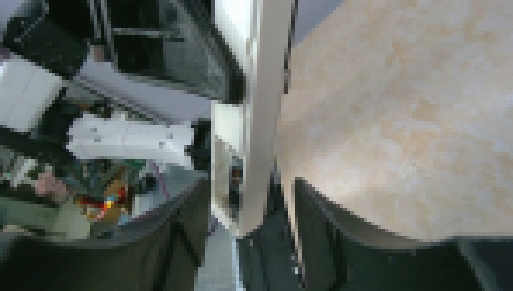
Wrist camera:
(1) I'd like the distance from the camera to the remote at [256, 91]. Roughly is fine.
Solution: Approximately 108mm.
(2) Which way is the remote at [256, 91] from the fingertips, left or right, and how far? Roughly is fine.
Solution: 4mm to the right.
